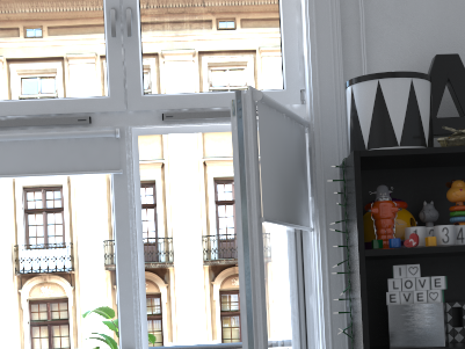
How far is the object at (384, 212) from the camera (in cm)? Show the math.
Opposite edges: (388, 188), (382, 247)
Physical size ≈ 18.5 cm
Size in pixels = √((388 − 382)² + (247 − 188)²) = 59 px
Focal length ≈ 1030 px
Depth = focal length × physical size ÷ size in pixels = 1030 × 18.5 ÷ 59 = 323.0 cm
